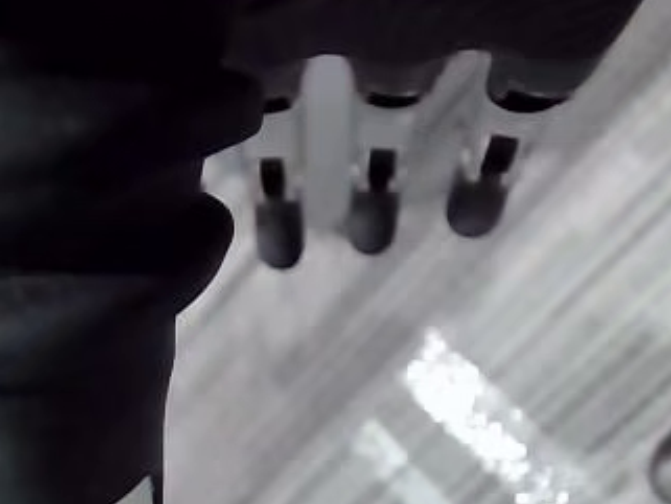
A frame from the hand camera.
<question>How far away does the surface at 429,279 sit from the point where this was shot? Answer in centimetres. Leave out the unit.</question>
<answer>60.7</answer>
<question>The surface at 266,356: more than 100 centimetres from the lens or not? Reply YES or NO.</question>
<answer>NO.</answer>
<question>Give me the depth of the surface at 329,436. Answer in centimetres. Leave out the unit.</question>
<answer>62.7</answer>
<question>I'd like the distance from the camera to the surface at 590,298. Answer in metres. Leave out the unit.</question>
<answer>0.543</answer>
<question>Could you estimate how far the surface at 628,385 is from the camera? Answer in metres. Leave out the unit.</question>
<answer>0.525</answer>
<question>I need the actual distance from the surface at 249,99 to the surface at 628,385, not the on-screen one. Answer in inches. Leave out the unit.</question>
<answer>20.2</answer>
